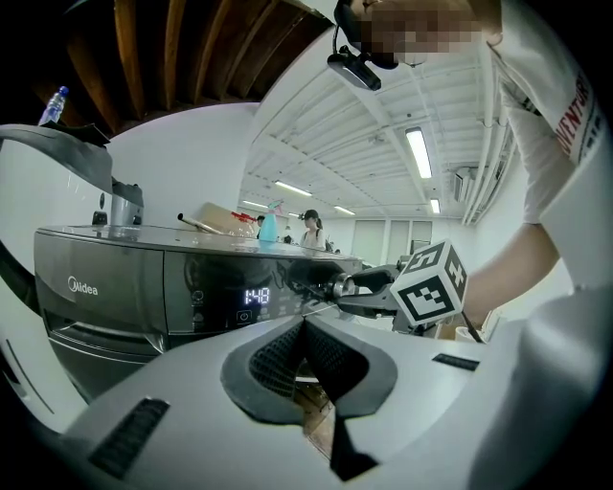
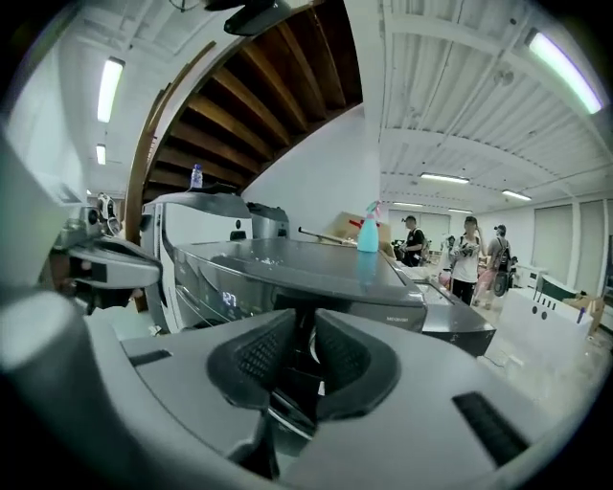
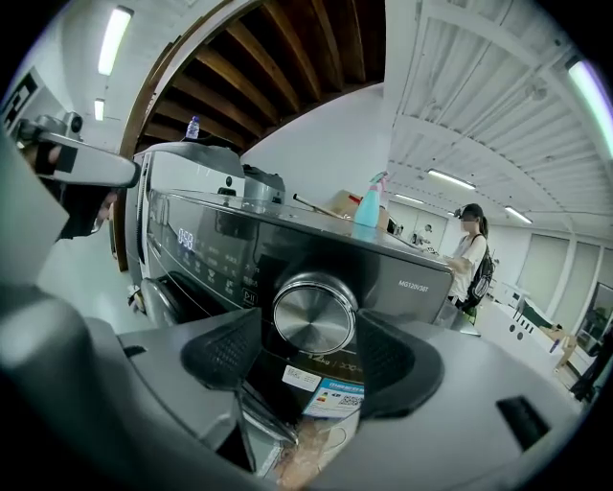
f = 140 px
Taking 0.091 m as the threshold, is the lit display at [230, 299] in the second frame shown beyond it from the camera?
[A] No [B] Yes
B
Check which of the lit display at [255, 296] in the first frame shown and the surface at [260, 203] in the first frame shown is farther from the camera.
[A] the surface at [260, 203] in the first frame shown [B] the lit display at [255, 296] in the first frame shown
A
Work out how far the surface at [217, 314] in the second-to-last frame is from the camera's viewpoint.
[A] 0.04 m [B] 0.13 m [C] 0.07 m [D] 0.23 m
D
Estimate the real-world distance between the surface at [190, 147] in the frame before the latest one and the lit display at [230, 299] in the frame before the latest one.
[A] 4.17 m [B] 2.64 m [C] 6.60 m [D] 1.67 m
D
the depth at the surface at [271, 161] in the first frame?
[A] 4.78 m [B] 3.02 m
B
